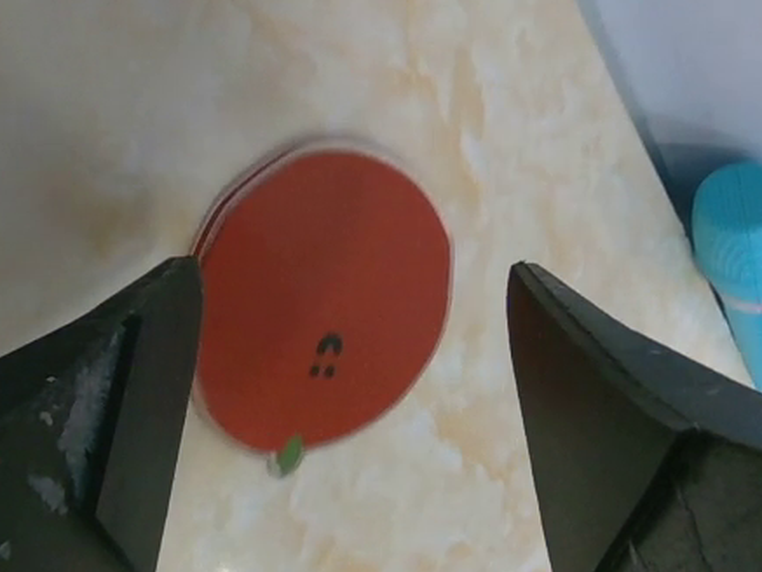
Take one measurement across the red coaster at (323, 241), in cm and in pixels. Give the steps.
Actual size ≈ 7.8 cm
Opposite edges: (321, 147), (326, 442)
Apparent size = √((326 - 321)² + (442 - 147)²) = 295 px
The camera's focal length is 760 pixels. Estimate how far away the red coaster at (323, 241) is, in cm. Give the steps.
Distance from the camera = focal length · actual size / apparent size = 760 · 7.8 / 295 = 20.1 cm
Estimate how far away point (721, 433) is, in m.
0.068
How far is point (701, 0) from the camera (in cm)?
25.6
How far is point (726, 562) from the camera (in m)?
0.063
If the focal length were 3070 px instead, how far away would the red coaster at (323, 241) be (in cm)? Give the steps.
Distance from the camera = focal length · actual size / apparent size = 3070 · 7.8 / 295 = 81.2 cm
